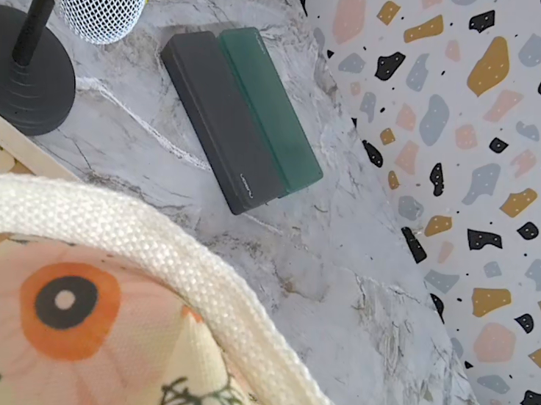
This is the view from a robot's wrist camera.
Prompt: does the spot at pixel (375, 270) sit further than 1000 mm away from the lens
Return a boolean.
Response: false

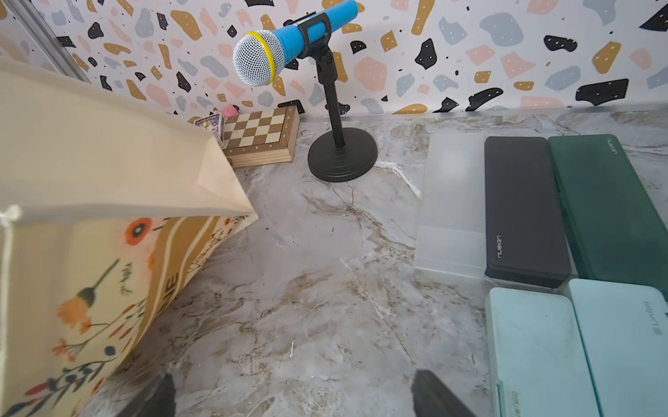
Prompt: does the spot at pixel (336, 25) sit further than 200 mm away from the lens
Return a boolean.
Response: true

